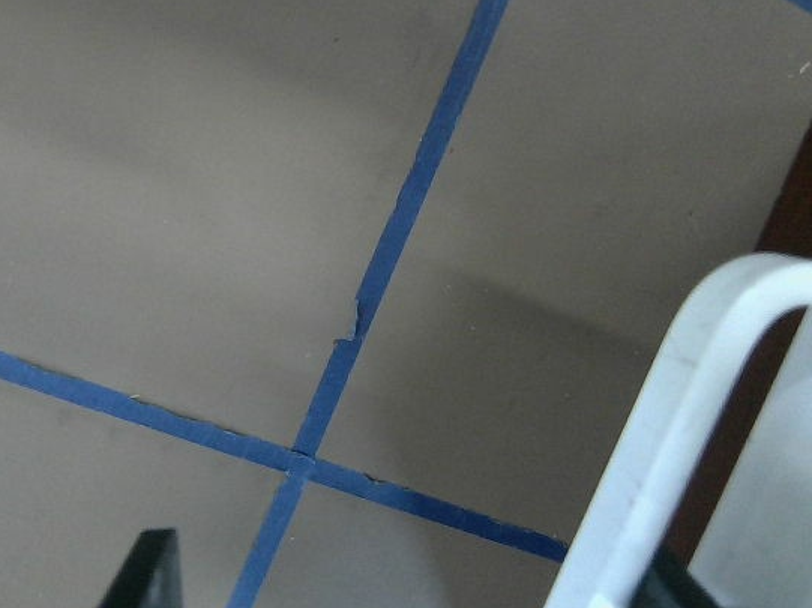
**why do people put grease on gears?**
it cuts down friction and wear so the gears turn smoothly and last longer.

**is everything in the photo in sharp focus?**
no, the tape lines look fairly clear but the dark shape at the bottom left is blurry.

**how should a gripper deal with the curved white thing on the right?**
close gently around its rounded rim and avoid scraping the surface below.

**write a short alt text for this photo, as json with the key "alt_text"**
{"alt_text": "a grey-brown surface marked with crossing blue tape lines, with a curved white object at the right"}

**Figure out the distance from the fingertips to the point at (668, 421). (in cm) Round it.**
7 centimetres

